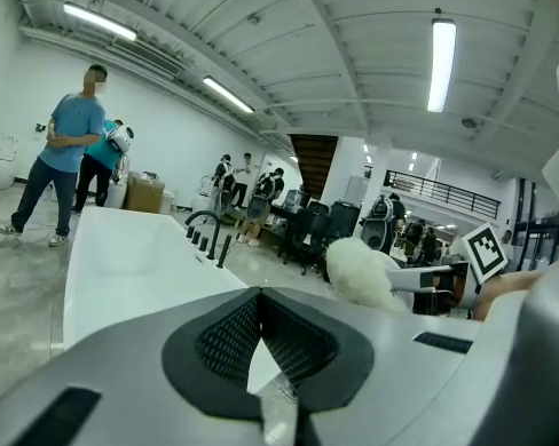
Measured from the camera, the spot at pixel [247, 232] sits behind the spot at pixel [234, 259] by 0.90 m.
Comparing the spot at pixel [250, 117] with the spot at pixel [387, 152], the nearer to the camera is the spot at pixel [387, 152].
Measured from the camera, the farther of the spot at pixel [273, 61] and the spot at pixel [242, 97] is the spot at pixel [242, 97].
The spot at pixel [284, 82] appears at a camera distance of 2.31 m.
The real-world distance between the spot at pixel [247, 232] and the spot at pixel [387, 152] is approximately 2.95 m.
